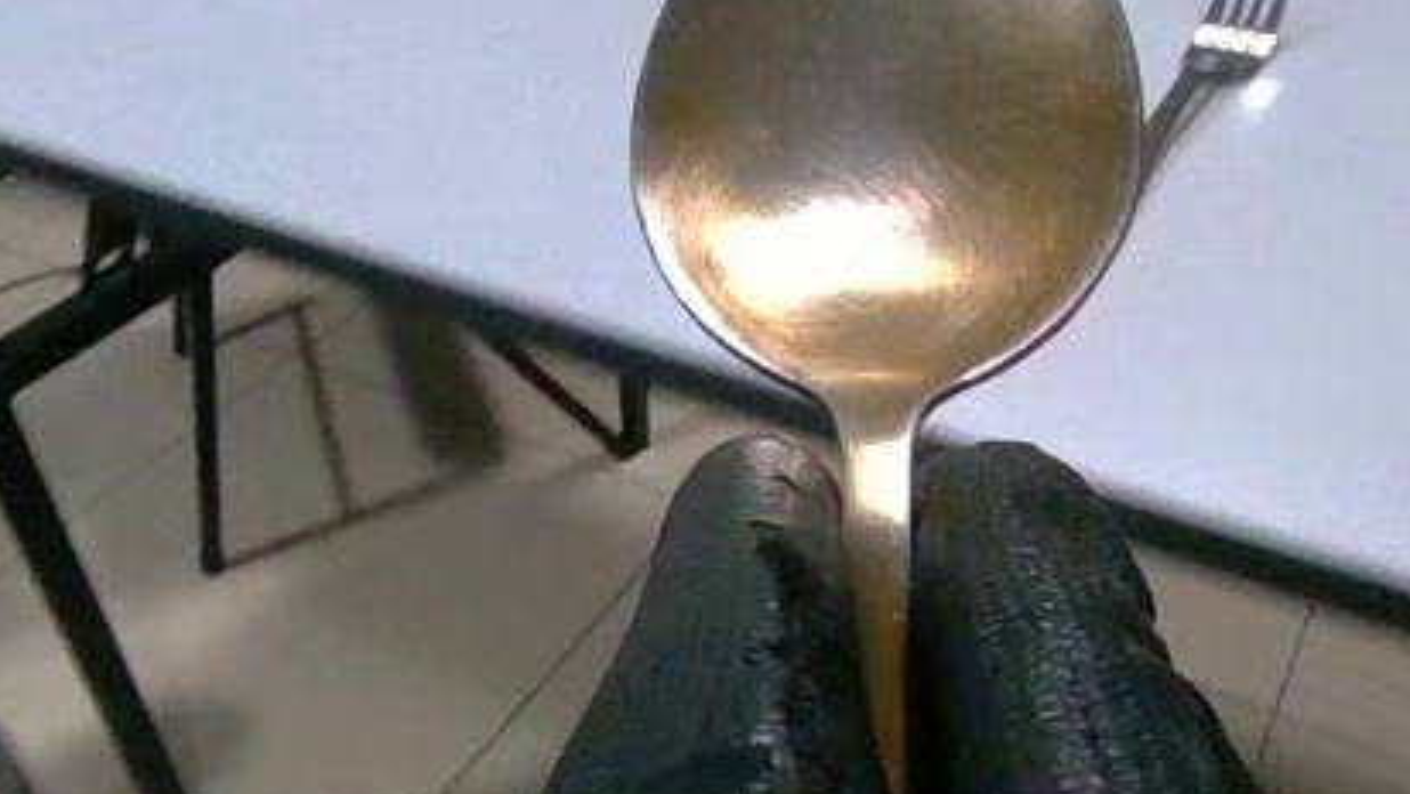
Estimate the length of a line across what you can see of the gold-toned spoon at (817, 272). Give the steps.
True size ≈ 3.5 cm
Edge pixels: (634, 204), (1029, 351)
Size in pixels = sqrt((1029 - 634)^2 + (351 - 204)^2) = 421 px
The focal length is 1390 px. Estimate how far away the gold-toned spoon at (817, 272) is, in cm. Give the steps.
Depth = focal length * true size / size in pixels = 1390 * 3.5 / 421 = 11.6 cm
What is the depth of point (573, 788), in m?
0.07
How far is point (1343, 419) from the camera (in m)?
0.29
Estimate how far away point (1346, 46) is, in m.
0.42
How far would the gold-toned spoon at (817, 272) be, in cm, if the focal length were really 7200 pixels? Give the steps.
Depth = focal length * true size / size in pixels = 7200 * 3.5 / 421 = 59.9 cm
